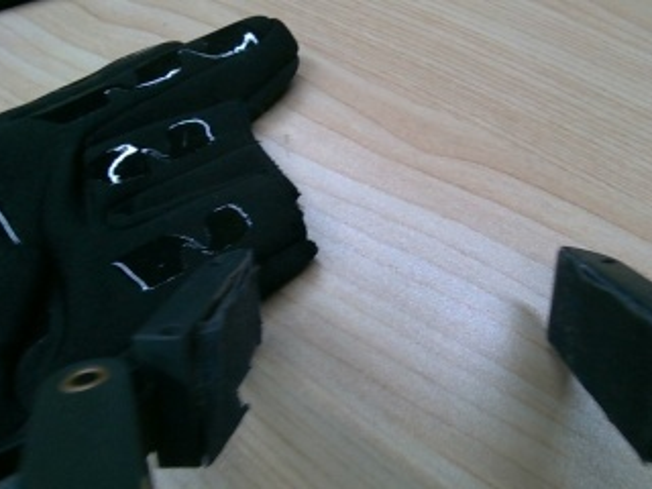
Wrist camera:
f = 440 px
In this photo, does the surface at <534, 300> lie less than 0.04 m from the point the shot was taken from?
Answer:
no
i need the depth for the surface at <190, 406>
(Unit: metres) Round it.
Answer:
0.07
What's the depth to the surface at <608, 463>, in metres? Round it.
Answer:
0.09
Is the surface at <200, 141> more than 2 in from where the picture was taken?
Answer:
yes
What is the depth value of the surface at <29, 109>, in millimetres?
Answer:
130
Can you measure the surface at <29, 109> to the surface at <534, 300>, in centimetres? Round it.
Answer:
15
